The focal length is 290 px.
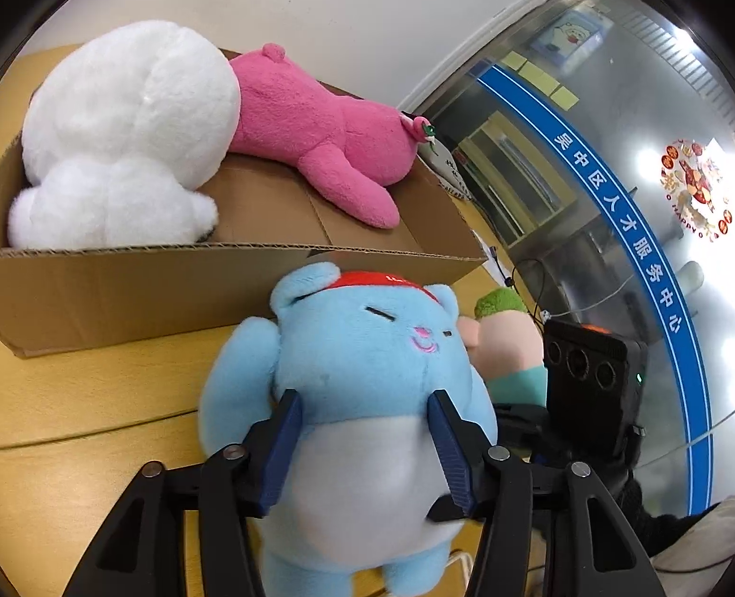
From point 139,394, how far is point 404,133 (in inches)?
14.46

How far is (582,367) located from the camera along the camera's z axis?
5.20 inches

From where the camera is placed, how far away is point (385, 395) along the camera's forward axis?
113 mm

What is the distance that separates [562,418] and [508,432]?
0.039 meters

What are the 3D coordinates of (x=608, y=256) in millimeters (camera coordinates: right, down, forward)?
(695, -136, 624)

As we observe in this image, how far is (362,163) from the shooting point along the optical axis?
1.031ft

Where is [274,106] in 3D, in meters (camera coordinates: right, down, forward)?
(-0.083, -0.175, 0.214)

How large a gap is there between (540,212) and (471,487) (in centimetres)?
91.8

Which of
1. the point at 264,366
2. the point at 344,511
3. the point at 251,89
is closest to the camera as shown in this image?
the point at 344,511

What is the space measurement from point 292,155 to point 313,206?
61 millimetres

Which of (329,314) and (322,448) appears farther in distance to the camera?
(329,314)

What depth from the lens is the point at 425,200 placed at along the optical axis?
39.4 centimetres

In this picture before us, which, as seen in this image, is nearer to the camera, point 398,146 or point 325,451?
point 325,451

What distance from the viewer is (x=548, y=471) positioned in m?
0.065

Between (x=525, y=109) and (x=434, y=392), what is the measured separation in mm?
1023

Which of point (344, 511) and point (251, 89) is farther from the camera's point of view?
point (251, 89)

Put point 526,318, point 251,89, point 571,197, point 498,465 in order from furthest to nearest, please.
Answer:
point 571,197 > point 526,318 > point 251,89 > point 498,465

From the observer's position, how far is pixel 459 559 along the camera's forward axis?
0.600 ft

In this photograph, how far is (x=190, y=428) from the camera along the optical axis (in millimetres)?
134

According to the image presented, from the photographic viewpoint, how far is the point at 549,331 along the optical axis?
16.7 cm

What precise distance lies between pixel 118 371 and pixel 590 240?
98.6 cm

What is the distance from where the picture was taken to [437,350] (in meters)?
0.134

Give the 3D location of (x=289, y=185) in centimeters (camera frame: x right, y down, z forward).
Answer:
(-8.4, -12.4, 29.6)
